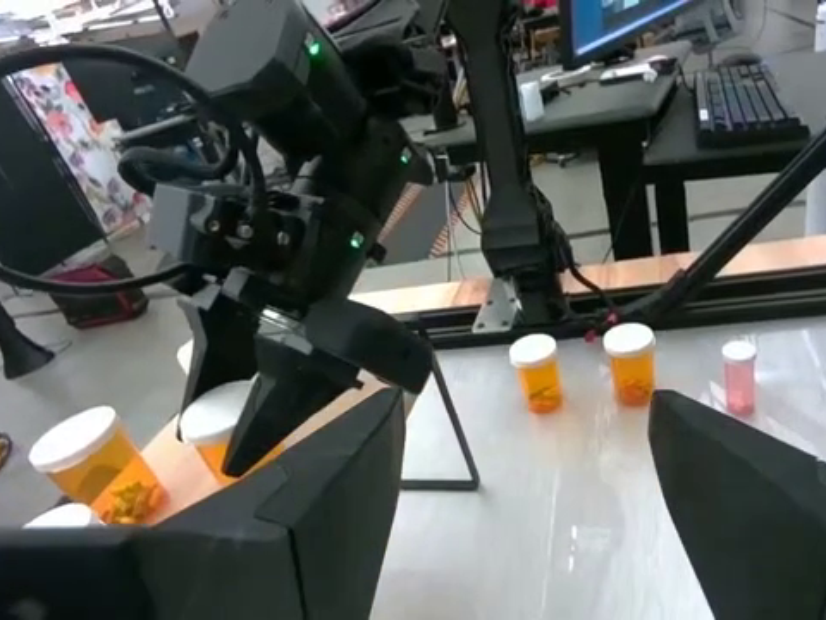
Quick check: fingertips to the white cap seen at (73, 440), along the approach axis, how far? Roughly 17.3 cm.
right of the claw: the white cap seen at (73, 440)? No.
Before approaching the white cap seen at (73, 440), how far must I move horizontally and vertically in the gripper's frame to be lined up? Left: 24.1 cm, down: 11.8 cm.
